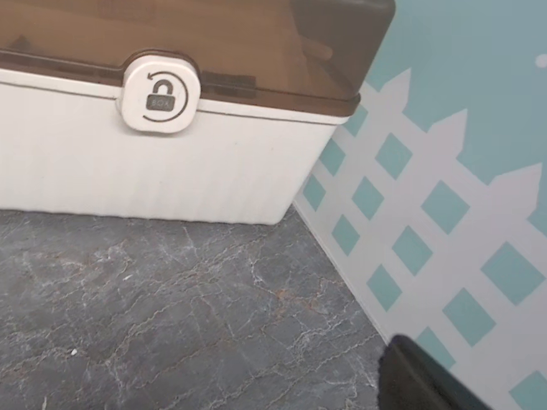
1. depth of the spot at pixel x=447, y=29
360 millimeters
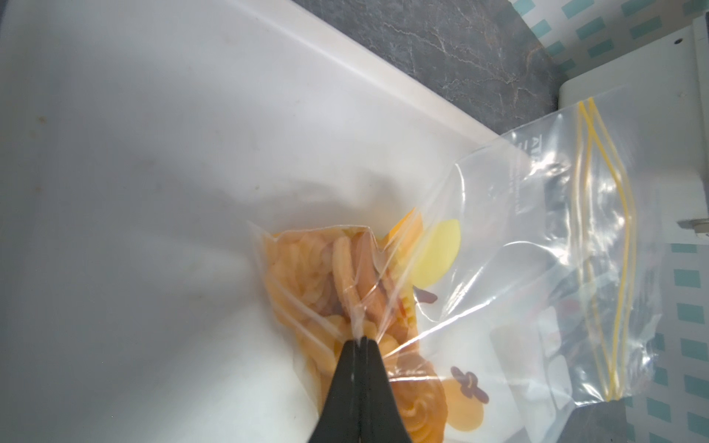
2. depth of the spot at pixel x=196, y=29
105 millimeters
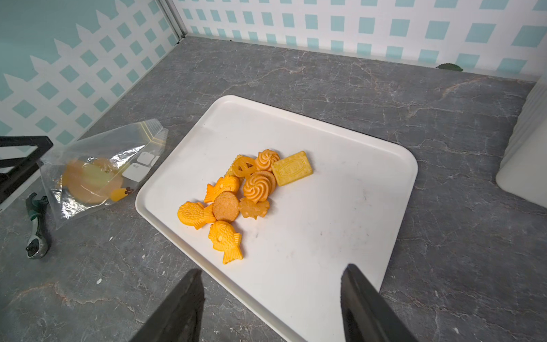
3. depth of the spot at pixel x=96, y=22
557 millimeters
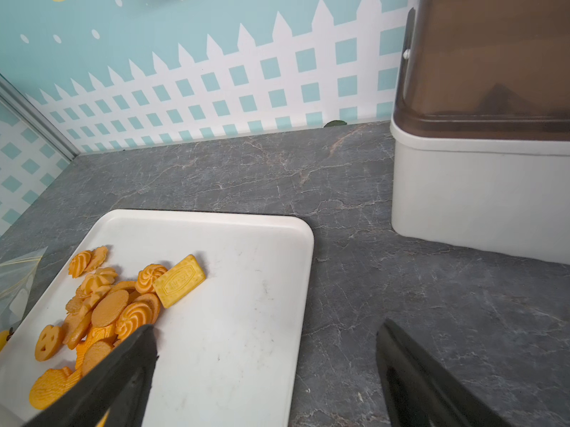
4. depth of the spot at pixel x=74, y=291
330 millimeters
